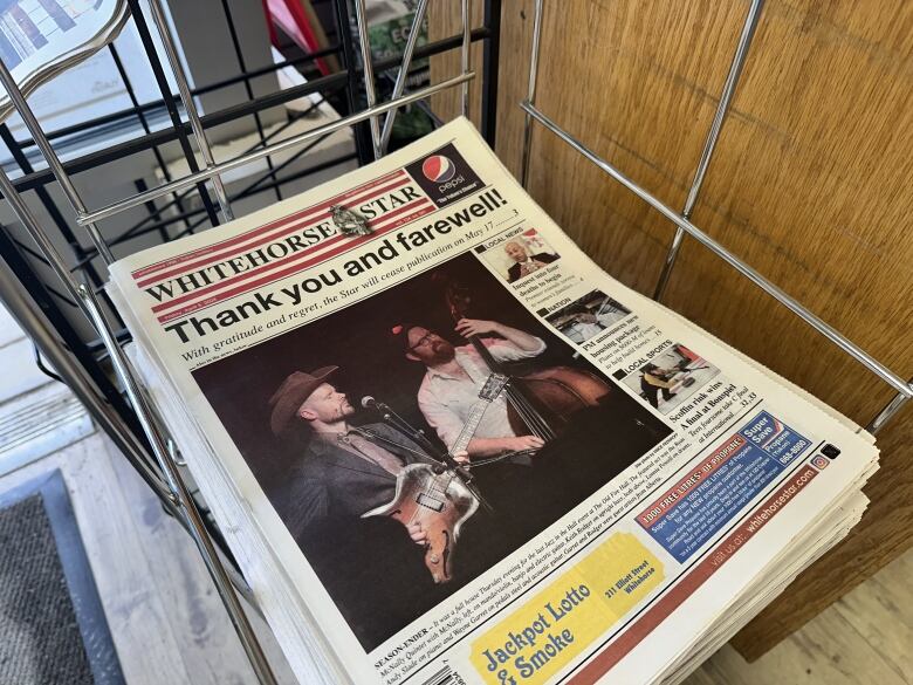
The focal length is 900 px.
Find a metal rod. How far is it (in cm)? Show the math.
Pixel: (230, 111)
Edges: (15, 185), (486, 31)
Size in the image = √((486 − 15)² + (185 − 31)²) = 496 px
True size ≈ 40.0 cm
Distance from the camera = focal length × true size / size in the image = 900 × 40.0 / 496 = 72.6 cm
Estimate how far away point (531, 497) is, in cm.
61.8
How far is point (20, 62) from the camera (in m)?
0.641
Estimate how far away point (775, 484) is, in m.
0.617
